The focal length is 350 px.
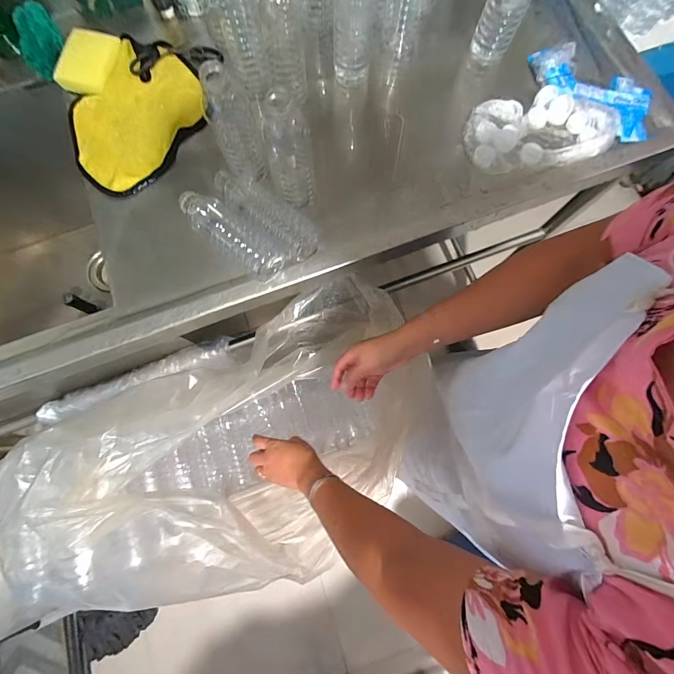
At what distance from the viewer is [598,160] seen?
0.52m

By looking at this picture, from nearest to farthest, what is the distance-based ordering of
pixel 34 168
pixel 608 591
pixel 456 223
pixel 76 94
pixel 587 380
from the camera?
pixel 608 591, pixel 587 380, pixel 456 223, pixel 76 94, pixel 34 168

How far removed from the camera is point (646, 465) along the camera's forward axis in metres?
0.17

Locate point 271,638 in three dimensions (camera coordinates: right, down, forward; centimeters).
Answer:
(-24.4, 112.7, 130.7)

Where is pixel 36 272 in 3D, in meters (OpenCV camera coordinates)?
(-0.768, -0.165, 0.895)

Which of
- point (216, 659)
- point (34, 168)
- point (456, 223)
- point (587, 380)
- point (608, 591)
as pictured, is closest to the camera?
point (608, 591)

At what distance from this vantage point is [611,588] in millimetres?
169

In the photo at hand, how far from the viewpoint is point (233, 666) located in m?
1.22

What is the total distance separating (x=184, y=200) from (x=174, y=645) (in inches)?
58.92

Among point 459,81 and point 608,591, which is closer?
point 608,591

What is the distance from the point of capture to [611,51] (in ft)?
1.92

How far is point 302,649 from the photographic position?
1.30 metres

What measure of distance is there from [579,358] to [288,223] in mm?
381

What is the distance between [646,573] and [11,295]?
123.4 centimetres

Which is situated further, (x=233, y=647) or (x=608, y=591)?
(x=233, y=647)

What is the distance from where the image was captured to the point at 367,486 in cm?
57.1

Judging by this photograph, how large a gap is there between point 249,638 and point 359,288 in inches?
55.06

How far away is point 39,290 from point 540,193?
113.2cm

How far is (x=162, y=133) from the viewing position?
55.2 cm

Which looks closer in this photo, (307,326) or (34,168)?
(307,326)

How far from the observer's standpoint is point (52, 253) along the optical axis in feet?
2.93

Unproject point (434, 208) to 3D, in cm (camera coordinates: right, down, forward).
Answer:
(14.6, -19.3, 52.3)

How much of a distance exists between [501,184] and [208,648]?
166.8 cm
